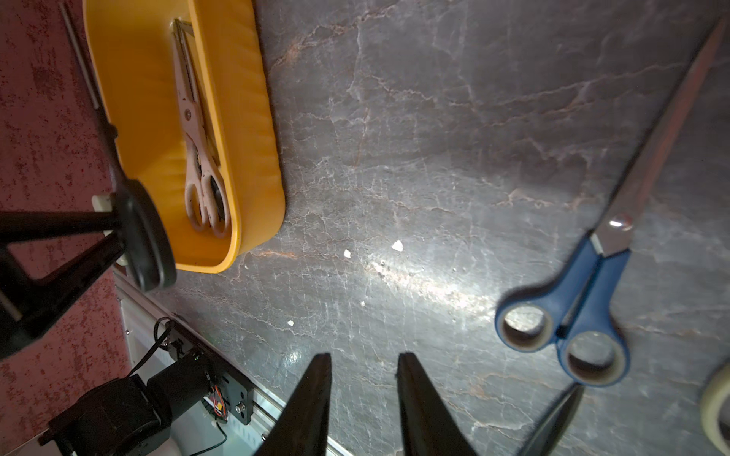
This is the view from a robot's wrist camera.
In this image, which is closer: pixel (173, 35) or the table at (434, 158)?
Closer: the table at (434, 158)

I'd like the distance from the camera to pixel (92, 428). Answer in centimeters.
27.0 cm, roughly.

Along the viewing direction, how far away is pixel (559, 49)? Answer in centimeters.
It's about 13.1 cm away.

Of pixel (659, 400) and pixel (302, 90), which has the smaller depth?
Pixel (659, 400) is closer to the camera.

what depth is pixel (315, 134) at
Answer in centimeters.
Approximately 21.4 cm.

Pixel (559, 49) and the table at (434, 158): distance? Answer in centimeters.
The distance is about 7.9 cm.

